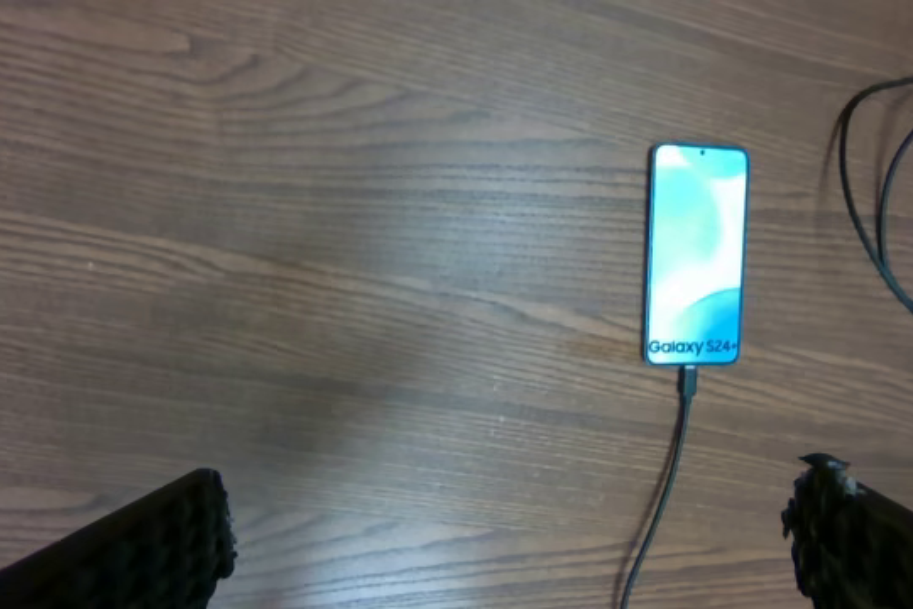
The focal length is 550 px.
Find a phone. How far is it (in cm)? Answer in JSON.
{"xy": [699, 202], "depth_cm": 39.2}
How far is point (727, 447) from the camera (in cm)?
42.2
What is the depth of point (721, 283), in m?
0.401
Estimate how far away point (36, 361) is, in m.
0.325
